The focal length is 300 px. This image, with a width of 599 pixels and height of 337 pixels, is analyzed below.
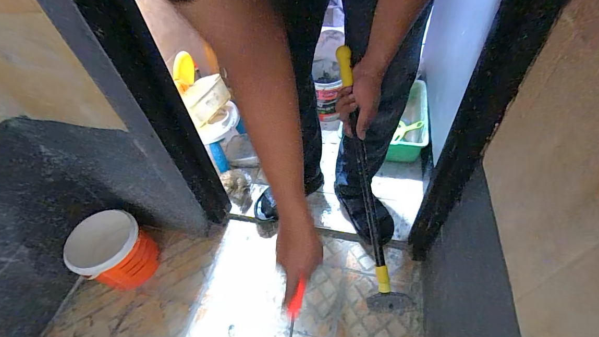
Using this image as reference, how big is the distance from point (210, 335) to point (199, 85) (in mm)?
832

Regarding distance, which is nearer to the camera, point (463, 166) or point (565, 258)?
point (565, 258)

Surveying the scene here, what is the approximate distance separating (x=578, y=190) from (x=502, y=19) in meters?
0.274

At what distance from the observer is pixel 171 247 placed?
40.18 inches

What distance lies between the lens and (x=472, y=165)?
562 mm

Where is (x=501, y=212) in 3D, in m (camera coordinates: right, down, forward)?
(0.293, 0.064, 0.430)

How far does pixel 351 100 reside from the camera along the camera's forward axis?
1.973 feet

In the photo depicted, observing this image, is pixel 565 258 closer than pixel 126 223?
Yes

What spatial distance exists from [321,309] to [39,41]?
3.012ft

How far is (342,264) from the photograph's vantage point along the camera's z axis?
3.099ft

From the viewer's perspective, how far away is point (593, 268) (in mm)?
258

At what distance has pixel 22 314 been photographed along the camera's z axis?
84.3 cm

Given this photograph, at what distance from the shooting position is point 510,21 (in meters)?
0.414

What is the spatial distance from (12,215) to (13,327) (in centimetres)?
31.0

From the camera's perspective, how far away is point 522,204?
37.6 cm

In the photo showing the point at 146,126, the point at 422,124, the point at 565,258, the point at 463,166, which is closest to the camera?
the point at 565,258

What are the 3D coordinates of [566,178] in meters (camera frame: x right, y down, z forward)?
(0.274, 0.010, 0.302)

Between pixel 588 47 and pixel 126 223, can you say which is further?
pixel 126 223

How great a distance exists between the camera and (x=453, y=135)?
23.45 inches

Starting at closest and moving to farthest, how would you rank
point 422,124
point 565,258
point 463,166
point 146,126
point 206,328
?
point 565,258 < point 463,166 < point 146,126 < point 206,328 < point 422,124

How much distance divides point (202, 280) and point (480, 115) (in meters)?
0.892

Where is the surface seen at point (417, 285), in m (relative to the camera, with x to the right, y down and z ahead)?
(0.348, 0.345, 0.870)

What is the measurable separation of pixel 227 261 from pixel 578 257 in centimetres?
90.4
